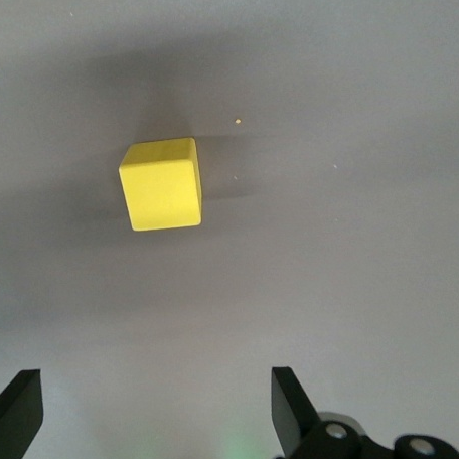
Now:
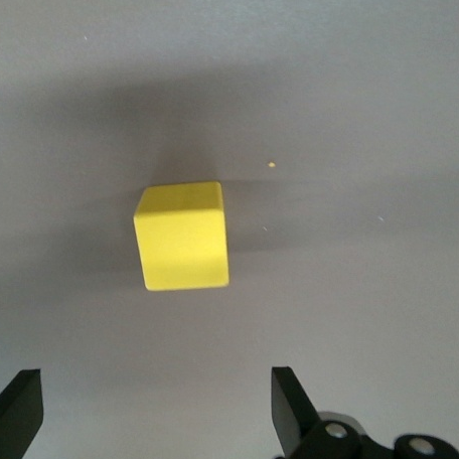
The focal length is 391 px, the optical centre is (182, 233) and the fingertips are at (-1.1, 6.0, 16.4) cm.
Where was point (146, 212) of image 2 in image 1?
[129, 165]
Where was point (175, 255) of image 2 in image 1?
[155, 200]
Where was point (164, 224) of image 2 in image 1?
[145, 175]
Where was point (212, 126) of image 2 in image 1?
[186, 88]
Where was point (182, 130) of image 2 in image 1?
[160, 93]
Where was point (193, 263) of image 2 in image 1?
[170, 206]
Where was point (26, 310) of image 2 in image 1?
[34, 255]
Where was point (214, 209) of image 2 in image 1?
[186, 160]
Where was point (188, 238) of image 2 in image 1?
[166, 186]
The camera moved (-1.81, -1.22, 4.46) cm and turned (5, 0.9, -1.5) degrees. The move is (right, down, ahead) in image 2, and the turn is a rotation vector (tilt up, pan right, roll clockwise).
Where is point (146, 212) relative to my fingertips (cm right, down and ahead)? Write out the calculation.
Match in image 1: (129, 165)
Lens distortion: small
With the camera's turn undone = (129, 165) rotated by (-5, -0.9, 1.5) degrees = (125, 198)
Disparity in x = 125 - 146 = -21 px
Pixels from centre = 125 - 182 = -57 px
Depth = (focal length * move right - pixels from centre * move ahead) / disparity = (391 * (-1.81) - (-57) * 4.46) / (-21) = (-707.71 - (-254.22)) / (-21) = -453.49 / (-21) = 21.6 cm
Right of the camera = (x - centre x) * depth / focal length = (146 - 182) * 21.6 / 391 = -2.0 cm
Down from the camera = (y - centre y) * depth / focal length = (212 - 233) * 21.6 / 391 = -1.2 cm
Offset = (right, down, depth) - fingertips = (-2.0, -1.2, 21.6) - (-1.1, 6.0, 16.4) = (-0.9, -7.2, 5.2) cm
Is that point where the fingertips would close? no
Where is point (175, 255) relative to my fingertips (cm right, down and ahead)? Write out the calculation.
Match in image 1: (155, 200)
Lens distortion: small
With the camera's turn undone = (155, 200) rotated by (-5, -0.9, 1.5) degrees = (149, 233)
Disparity in x = 149 - 175 = -26 px
Pixels from centre = 149 - 182 = -33 px
Depth = (focal length * move right - pixels from centre * move ahead) / disparity = (391 * (-1.81) - (-33) * 4.46) / (-26) = (-707.71 - (-147.18)) / (-26) = -560.53 / (-26) = 21.6 cm
Right of the camera = (x - centre x) * depth / focal length = (175 - 182) * 21.6 / 391 = -0.4 cm
Down from the camera = (y - centre y) * depth / focal length = (255 - 233) * 21.6 / 391 = 1.2 cm
Offset = (right, down, depth) - fingertips = (-0.4, 1.2, 21.6) - (-1.1, 6.0, 16.4) = (0.7, -4.8, 5.2) cm
Is that point where the fingertips would close? no
